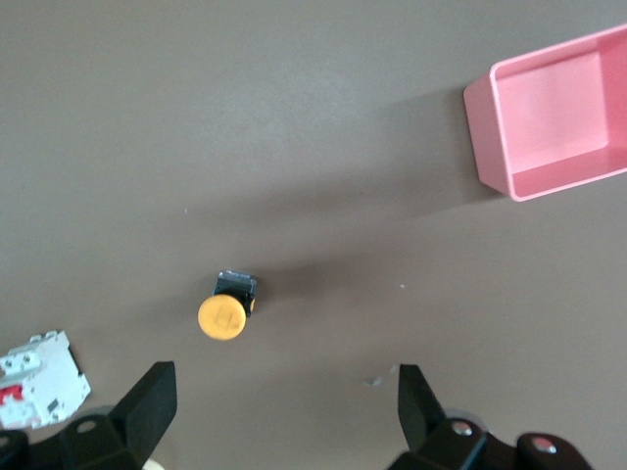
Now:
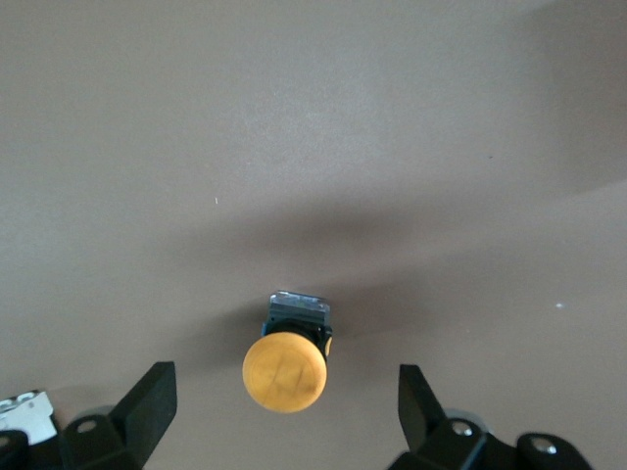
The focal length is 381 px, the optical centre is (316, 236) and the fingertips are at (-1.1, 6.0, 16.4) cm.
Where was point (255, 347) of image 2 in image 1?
[205, 302]
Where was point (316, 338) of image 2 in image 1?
[244, 300]
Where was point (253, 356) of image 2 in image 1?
[204, 308]
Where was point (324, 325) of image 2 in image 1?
[250, 292]
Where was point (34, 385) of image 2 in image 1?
[57, 325]
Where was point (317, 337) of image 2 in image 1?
[245, 299]
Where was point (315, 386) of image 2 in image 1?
[238, 325]
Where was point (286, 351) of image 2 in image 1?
[223, 305]
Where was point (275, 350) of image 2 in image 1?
[216, 304]
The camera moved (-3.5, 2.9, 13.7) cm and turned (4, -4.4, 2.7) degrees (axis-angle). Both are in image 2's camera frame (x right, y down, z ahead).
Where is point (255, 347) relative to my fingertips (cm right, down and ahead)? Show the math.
In image 1: (205, 302)
Lens distortion: small
With the camera's turn undone = (205, 302) rotated by (-4, 4.4, -2.7) degrees = (239, 333)
Parallax in x = 239 - 255 = -16 px
Pixels from centre = 239 - 316 = -77 px
Depth = (focal length × move right - pixels from centre × move ahead) / parallax = (381 × (-3.5) - (-77) × 13.7) / (-16) = (-1333.5 - (-1054.9)) / (-16) = -278.6 / (-16) = 17.4 cm
Right of the camera = (x - centre x) × depth / focal length = (255 - 316) × 17.4 / 381 = -2.8 cm
Down from the camera = (y - centre y) × depth / focal length = (347 - 236) × 17.4 / 381 = 5.1 cm
Offset = (right, down, depth) - fingertips = (-2.8, 5.1, 17.4) - (-1.1, 6.0, 16.4) = (-1.7, -0.9, 1.0) cm
Between the fingers? maybe
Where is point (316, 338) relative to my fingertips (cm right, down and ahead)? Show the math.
In image 1: (244, 300)
Lens distortion: small
With the camera's turn undone = (244, 300) rotated by (-4, 4.4, -2.7) degrees = (277, 330)
Parallax in x = 277 - 316 = -39 px
Pixels from centre = 277 - 316 = -39 px
Depth = (focal length × move right - pixels from centre × move ahead) / parallax = (381 × (-3.5) - (-39) × 13.7) / (-39) = (-1333.5 - (-534.3)) / (-39) = -799.2 / (-39) = 20.5 cm
Right of the camera = (x - centre x) × depth / focal length = (316 - 316) × 20.5 / 381 = 0.0 cm
Down from the camera = (y - centre y) × depth / focal length = (338 - 236) × 20.5 / 381 = 5.5 cm
Offset = (right, down, depth) - fingertips = (0.0, 5.5, 20.5) - (-1.1, 6.0, 16.4) = (1.1, -0.5, 4.1) cm
Between the fingers? no
